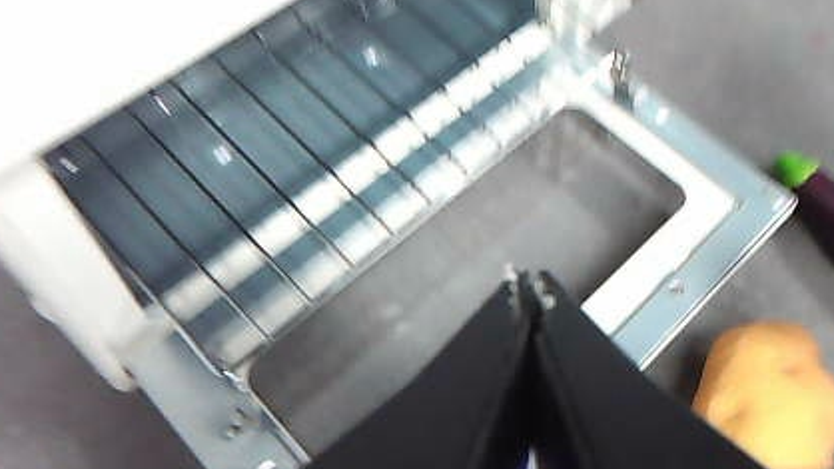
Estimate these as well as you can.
would 0.1 m of forward travel leave the gripper short of the potato near [773, 392]
(yes/no)
Yes
Give the two-axis move, ignoring depth, that centers the gripper on the potato near [773, 392].
Right by 0.105 m and down by 0.180 m
